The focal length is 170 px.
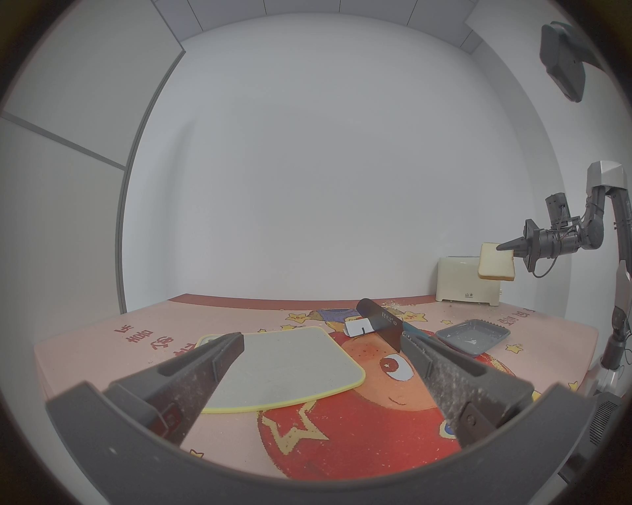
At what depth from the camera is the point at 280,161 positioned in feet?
1.994

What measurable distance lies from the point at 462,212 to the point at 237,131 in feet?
3.447

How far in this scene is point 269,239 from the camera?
1.986 feet

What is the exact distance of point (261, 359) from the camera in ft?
0.796

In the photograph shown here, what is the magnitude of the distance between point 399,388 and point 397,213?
22.98 inches

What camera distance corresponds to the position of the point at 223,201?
0.603m

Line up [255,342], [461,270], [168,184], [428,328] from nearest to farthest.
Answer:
[255,342] → [428,328] → [461,270] → [168,184]

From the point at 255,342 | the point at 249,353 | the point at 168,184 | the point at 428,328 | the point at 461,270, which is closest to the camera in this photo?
the point at 249,353

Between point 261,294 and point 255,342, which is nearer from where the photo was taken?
point 255,342

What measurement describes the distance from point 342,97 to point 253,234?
0.730 m

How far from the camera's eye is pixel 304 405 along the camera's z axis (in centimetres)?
15.8

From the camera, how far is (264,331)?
35.1 centimetres

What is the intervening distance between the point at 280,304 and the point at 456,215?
2.651 ft

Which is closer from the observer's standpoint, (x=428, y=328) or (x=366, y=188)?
(x=428, y=328)

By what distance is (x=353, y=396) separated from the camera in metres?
0.170

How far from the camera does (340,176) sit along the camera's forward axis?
612 millimetres

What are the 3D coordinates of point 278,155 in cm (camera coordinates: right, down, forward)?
(-15.1, -38.0, 60.8)

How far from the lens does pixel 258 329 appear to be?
357 millimetres

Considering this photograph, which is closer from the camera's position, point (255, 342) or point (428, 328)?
point (255, 342)

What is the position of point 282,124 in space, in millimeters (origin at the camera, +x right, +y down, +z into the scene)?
(-143, -536, 609)

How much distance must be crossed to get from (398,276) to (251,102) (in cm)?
99.4

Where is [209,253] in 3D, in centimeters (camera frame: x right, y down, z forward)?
(-41.8, 0.6, 60.2)

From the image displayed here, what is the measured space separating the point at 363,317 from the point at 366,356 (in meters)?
0.119
